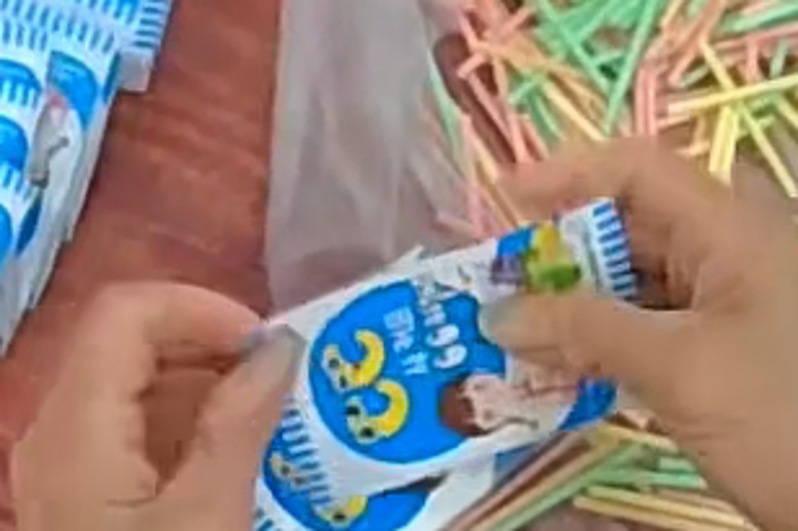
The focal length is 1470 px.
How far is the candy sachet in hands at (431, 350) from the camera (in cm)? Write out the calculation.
Edges: (289, 406), (638, 288)
Physical size ≈ 10.2 cm
Size in the image = √((638 − 289)² + (406 − 288)²) = 368 px
Depth = focal length × physical size ÷ size in the image = 1470 × 10.2 ÷ 368 = 40.7 cm
